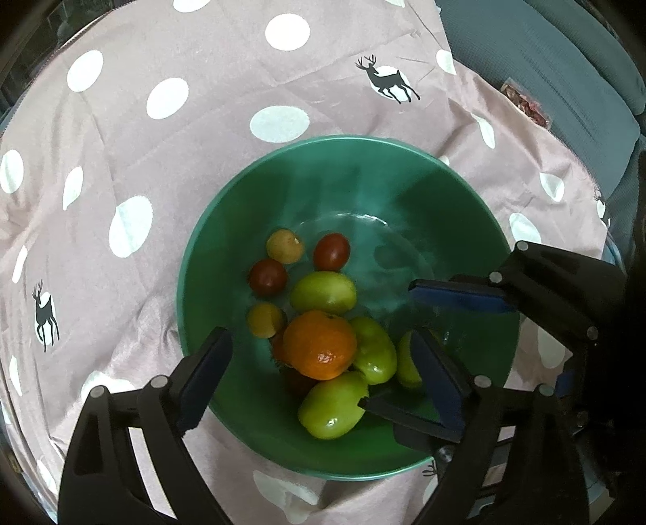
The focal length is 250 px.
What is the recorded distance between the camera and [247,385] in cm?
13.8

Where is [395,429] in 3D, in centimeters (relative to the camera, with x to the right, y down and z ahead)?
(3.1, 7.2, 8.7)

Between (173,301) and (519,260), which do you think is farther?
(173,301)

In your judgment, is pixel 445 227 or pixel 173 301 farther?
pixel 445 227

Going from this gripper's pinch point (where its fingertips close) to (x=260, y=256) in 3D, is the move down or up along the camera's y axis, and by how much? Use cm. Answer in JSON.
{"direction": "up", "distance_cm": 4.0}

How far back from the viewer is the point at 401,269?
0.202 m

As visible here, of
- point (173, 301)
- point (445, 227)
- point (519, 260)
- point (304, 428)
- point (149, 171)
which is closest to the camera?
point (519, 260)

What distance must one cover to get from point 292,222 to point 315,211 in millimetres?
21

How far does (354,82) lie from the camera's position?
0.294 m

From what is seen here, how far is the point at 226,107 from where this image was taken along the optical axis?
0.253 metres

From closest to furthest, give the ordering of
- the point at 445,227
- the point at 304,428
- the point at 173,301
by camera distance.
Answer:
the point at 304,428, the point at 173,301, the point at 445,227

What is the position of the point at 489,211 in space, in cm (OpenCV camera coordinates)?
(11.3, -3.6, 14.0)

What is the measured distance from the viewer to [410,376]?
5.97 inches

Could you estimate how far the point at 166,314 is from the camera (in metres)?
0.150

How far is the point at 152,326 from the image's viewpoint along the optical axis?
14.7 centimetres

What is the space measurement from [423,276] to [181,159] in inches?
11.00

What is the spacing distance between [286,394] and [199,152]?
25.6cm

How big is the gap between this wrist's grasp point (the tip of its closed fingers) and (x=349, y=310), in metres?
0.047

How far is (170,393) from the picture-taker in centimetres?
6.2

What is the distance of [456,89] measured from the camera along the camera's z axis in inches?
12.75

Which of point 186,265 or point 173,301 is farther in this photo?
point 173,301

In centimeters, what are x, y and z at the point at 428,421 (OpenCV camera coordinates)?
(4.2, 6.3, 7.8)

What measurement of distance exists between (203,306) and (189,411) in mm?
76

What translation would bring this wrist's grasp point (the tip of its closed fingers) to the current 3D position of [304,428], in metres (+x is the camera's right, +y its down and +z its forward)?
(-0.012, 0.069, 0.000)

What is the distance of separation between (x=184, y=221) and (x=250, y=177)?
11.1cm

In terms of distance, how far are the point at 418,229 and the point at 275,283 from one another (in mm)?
125

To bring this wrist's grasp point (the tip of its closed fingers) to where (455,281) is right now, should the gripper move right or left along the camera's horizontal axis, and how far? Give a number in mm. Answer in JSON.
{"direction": "right", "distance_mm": 72}
